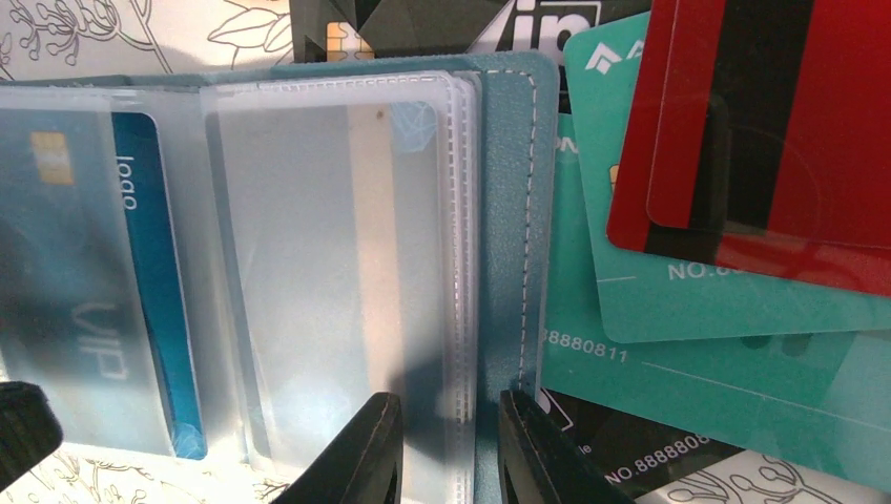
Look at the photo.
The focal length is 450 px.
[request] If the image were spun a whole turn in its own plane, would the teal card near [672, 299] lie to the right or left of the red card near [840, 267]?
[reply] left
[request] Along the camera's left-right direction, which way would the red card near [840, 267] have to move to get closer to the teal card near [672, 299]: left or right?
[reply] left
